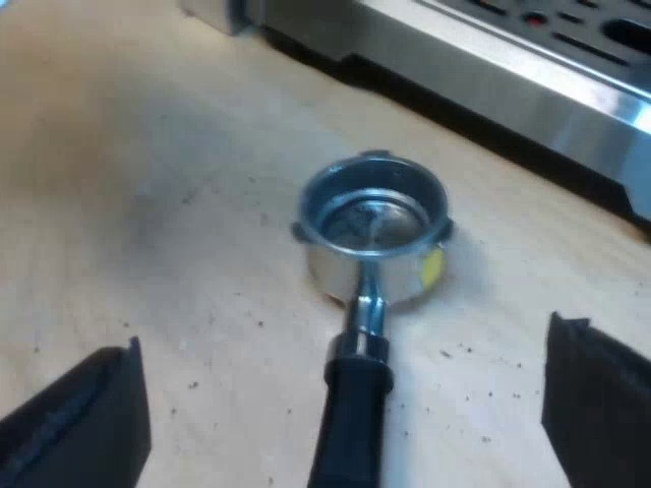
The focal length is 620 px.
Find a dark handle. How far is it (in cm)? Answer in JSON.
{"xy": [360, 380], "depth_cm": 21.5}
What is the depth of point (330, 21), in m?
0.325
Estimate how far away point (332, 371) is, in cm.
22.2
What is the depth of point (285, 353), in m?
0.249
